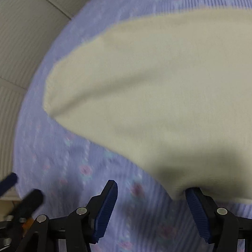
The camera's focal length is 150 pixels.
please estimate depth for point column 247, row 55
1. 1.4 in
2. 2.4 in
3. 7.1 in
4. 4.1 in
4. 4.1 in

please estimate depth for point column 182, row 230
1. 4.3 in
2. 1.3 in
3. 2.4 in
1. 4.3 in

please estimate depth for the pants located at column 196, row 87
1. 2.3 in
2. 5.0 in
2. 5.0 in

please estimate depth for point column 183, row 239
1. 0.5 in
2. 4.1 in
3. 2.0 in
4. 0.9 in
2. 4.1 in

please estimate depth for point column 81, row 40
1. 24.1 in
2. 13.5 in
2. 13.5 in

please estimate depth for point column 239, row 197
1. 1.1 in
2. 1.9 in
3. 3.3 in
3. 3.3 in

